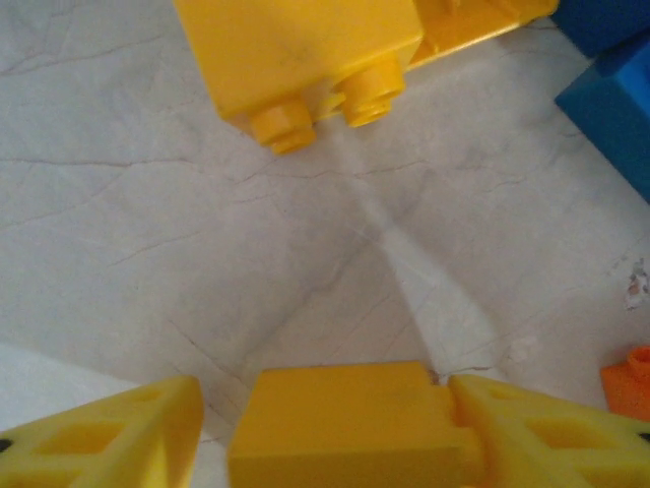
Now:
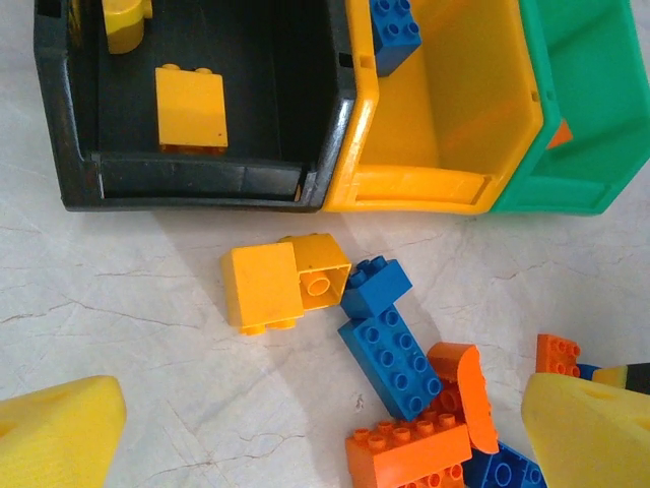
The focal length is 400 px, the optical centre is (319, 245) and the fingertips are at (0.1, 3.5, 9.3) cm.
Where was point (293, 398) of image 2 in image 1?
[448, 288]
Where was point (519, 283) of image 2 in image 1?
out of view
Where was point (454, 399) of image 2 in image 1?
out of view
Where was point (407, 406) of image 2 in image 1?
out of view
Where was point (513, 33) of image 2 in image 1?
out of view
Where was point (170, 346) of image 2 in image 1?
[139, 209]
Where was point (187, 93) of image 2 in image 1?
out of view
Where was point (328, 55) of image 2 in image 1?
out of view
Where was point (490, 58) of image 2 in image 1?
out of view
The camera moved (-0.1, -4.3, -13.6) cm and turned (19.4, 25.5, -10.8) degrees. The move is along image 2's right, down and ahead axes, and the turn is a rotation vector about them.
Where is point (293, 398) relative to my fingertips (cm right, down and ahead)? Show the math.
Match in image 1: (448, 288)
Lens distortion: small
Without the rotation = (448, 288) rotated by (-19.4, -25.5, 10.8) degrees = (244, 441)
Disparity in x = 244 - 293 = -49 px
Pixels from centre = 244 - 319 = -75 px
Depth = (focal length * move right - pixels from centre * move ahead) / disparity = (400 * (-0.1) - (-75) * (-13.6)) / (-49) = (-40 - 1020) / (-49) = -1060 / (-49) = 21.6 cm
Right of the camera = (x - centre x) * depth / focal length = (293 - 319) * 21.6 / 400 = -1.4 cm
Down from the camera = (y - centre y) * depth / focal length = (398 - 245) * 21.6 / 400 = 8.3 cm
From the fingertips = (right, down, depth) - fingertips = (-1.4, 8.3, 21.6) - (0.1, 3.5, 9.3) = (-1.5, 4.8, 12.3) cm
Would closing now pinch that exact spot? no
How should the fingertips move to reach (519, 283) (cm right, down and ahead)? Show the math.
Match in image 1: out of view, so can't triangulate
Depth by eye: about 30.6 cm
Right of the camera: about 15.5 cm
Down from the camera: about 2.9 cm
From the fingertips = (right, down, depth) - fingertips = (15.5, 2.9, 30.6) - (0.1, 3.5, 9.3) = (15.4, -0.6, 21.3) cm
Would closing now pinch that exact spot? no
